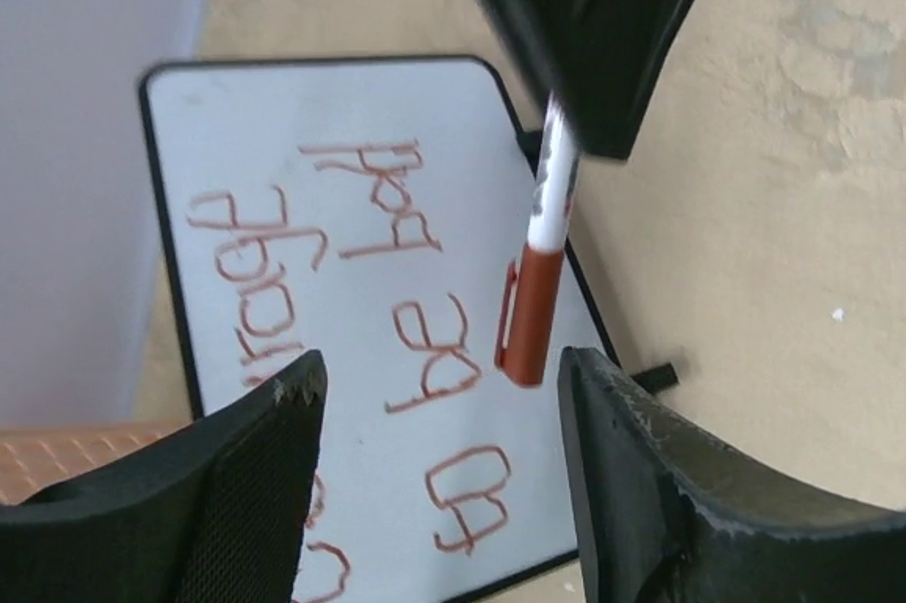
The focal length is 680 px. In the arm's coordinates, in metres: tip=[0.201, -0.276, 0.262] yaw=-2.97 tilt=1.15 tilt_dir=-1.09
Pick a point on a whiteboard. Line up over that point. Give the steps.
Whiteboard: at (345, 173)
Spot straight below the gripper: (543, 372)
Gap right in the picture ~ -0.163 m
Gap up in the picture ~ 0.112 m
Picture right, in the arm's axes = (cos(yaw), sin(yaw)) = (cos(-2.97), sin(-2.97)) = (-0.985, -0.171)
Picture up, in the arm's axes = (-sin(yaw), cos(yaw)) = (0.171, -0.985)
Move = gap right * picture right + gap up * picture up = -0.163 * (-0.985, -0.171) + 0.112 * (0.171, -0.985) = (0.180, -0.082) m
New position = tip + move = (0.201, -0.276) + (0.180, -0.082) = (0.381, -0.358) m
Length of the move = sqrt(0.180**2 + (-0.082)**2) = 0.198 m
Already lined up (within 0.02 m)? 0.198 >= 0.02, so no
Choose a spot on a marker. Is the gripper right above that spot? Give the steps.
Marker: at (533, 271)
Spot straight below the gripper: (543, 372)
Gap right in the picture ~ 0.005 m
Gap up in the picture ~ 0.024 m
Picture right, in the arm's axes = (cos(yaw), sin(yaw)) = (cos(-2.97), sin(-2.97)) = (-0.985, -0.171)
Picture up, in the arm's axes = (-sin(yaw), cos(yaw)) = (0.171, -0.985)
Move = gap right * picture right + gap up * picture up = 0.005 * (-0.985, -0.171) + 0.024 * (0.171, -0.985) = (-0.001, -0.024) m
New position = tip + move = (0.201, -0.276) + (-0.001, -0.024) = (0.200, -0.300) m
Length of the move = sqrt((-0.001)**2 + (-0.024)**2) = 0.024 m
Lined up (within 0.02 m)? 0.024 >= 0.02, so no
